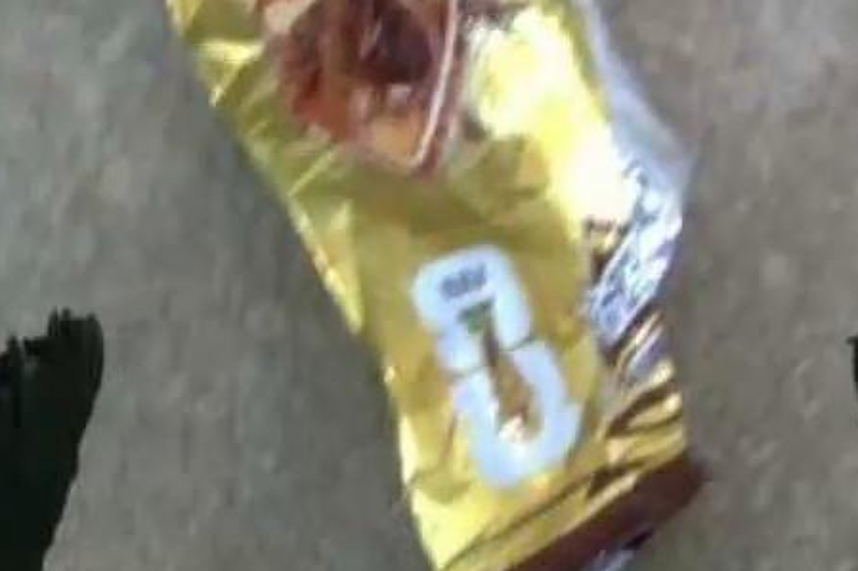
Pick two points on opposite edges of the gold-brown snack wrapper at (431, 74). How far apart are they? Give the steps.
True span ≈ 6.9 cm
Opposite edges: (254, 158), (590, 1)
Apparent span = √((590 - 254)² + (158 - 1)²) = 371 px
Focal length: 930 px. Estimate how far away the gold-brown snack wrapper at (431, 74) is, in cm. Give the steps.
Depth = focal length × true span / apparent span = 930 × 6.9 / 371 = 17.3 cm
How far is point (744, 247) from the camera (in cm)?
17.8
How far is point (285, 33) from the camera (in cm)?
17.4
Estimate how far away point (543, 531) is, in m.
0.145
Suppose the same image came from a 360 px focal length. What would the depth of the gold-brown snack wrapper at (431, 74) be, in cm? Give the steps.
Depth = focal length × true span / apparent span = 360 × 6.9 / 371 = 6.7 cm
